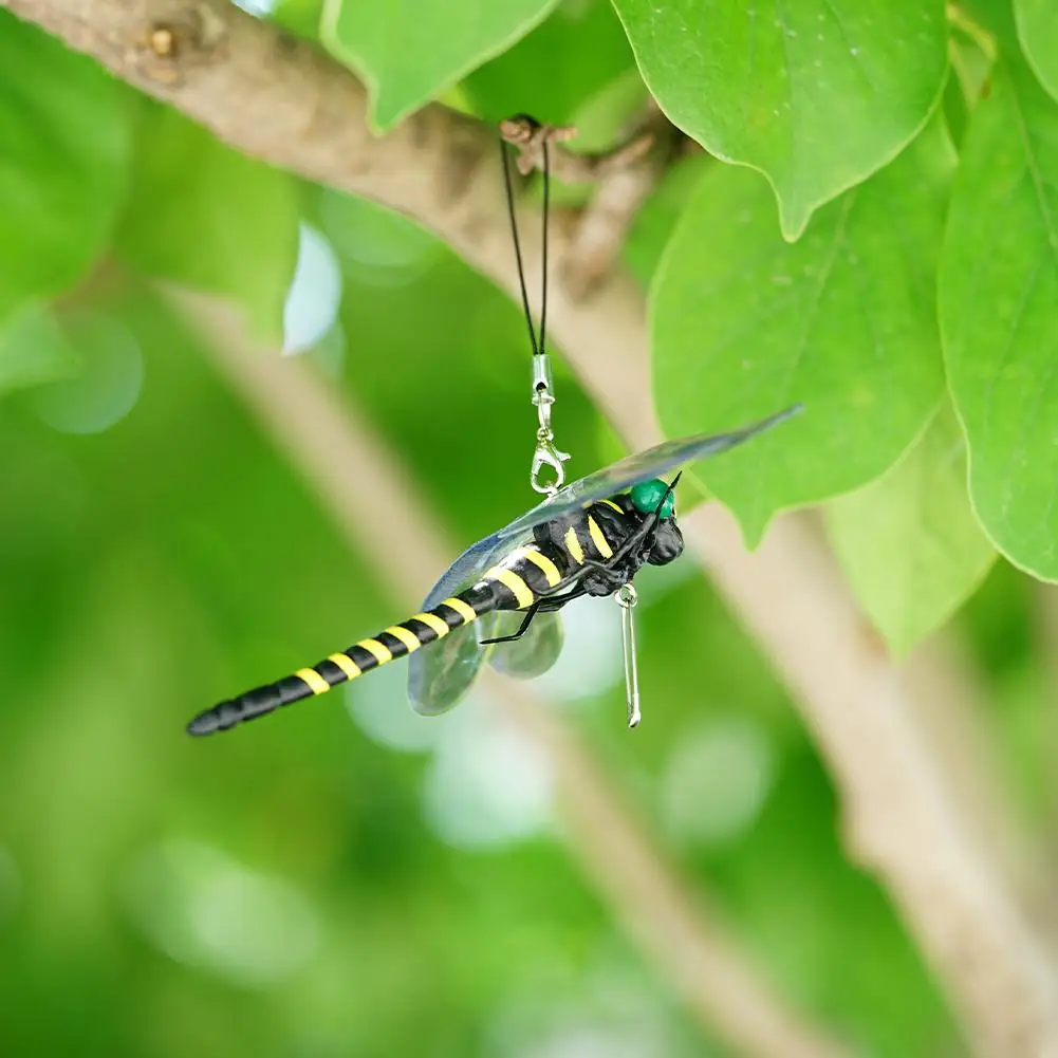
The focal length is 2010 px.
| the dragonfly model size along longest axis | 12.3 cm |
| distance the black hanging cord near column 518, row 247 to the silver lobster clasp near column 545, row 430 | 3.9 cm |
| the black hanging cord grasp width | 0.6 cm |
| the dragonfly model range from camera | 35.3 cm |
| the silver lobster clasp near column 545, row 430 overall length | 2.7 cm |
